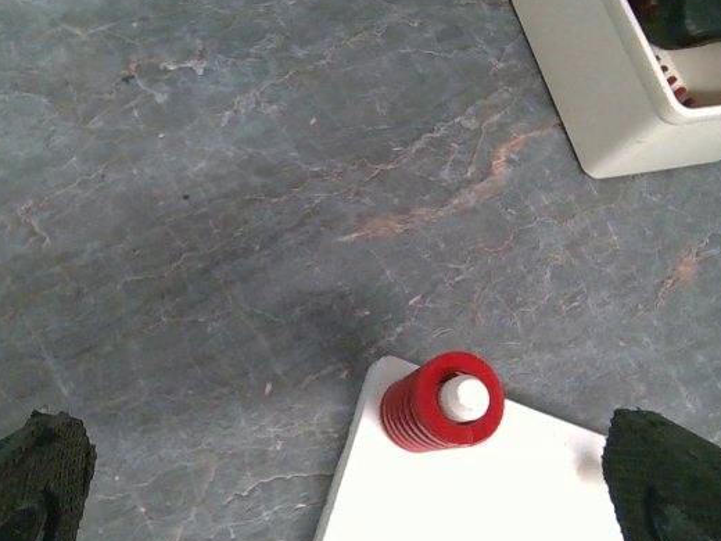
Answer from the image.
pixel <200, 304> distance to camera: 0.235m
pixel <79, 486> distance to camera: 0.092m
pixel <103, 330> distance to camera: 0.223m
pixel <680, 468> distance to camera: 0.074m
